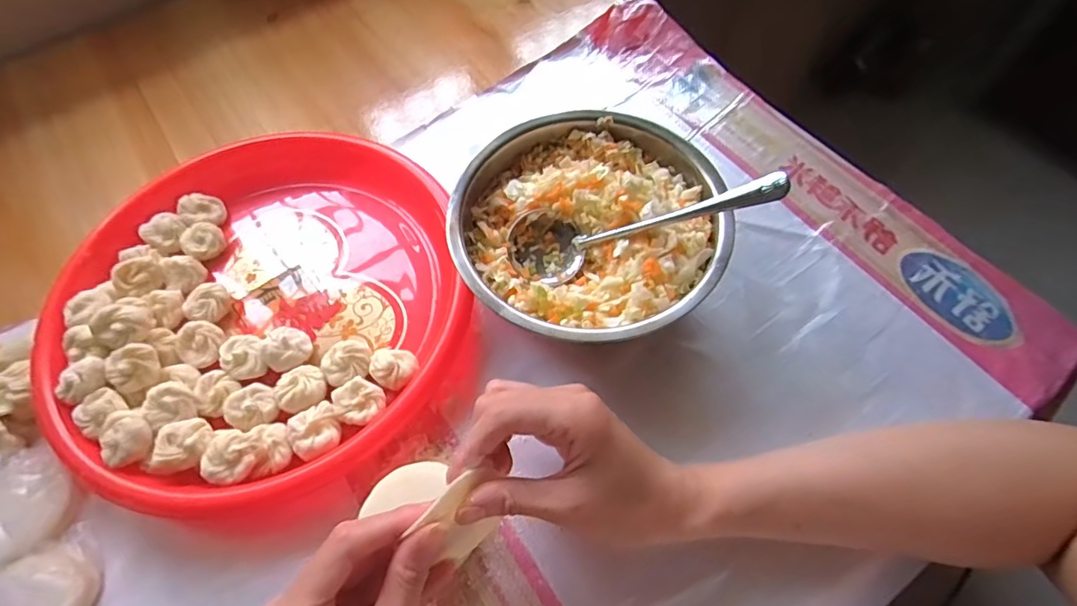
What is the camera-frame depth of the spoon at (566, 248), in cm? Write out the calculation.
Opposite edges: (506, 240), (787, 195)
True size across the line of sight ≈ 18.4 cm
Apparent size = √((787 - 506)² + (240 - 195)²) = 285 px
Focal length ≈ 520 px
Distance from the camera = focal length × true size / apparent size = 520 × 18.4 / 285 = 33.6 cm
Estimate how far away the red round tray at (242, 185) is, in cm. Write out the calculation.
Opposite edges: (36, 325), (473, 323)
True size across the line of sight ≈ 32.5 cm
Apparent size = √((473 - 36)² + (325 - 323)²) = 437 px
Distance from the camera = focal length × true size / apparent size = 520 × 32.5 / 437 = 38.7 cm
